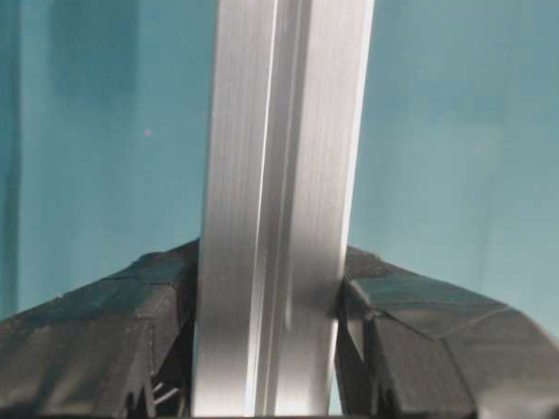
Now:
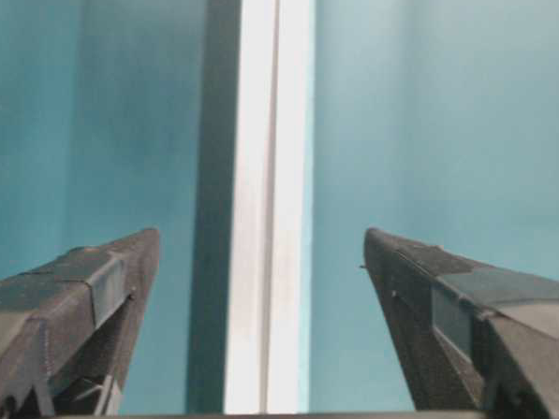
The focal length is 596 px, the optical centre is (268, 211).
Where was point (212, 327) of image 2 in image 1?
hidden
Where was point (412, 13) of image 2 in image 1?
out of view
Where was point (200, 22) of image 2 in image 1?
out of view
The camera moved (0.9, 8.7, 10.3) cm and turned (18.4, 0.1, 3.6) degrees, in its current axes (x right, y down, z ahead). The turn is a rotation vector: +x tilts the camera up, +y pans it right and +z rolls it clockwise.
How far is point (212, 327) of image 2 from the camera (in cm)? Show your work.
In image 1: hidden, so can't triangulate
Depth ≈ 31.3 cm
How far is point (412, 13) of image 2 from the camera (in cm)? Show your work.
In image 1: out of view, so can't triangulate
Depth ≈ 33.5 cm
